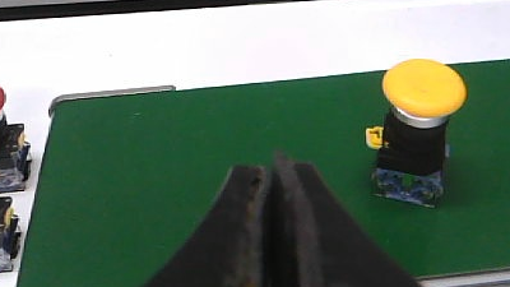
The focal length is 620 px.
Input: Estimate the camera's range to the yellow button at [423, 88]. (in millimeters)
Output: 305 millimeters.
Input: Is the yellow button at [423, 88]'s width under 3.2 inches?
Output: Yes.
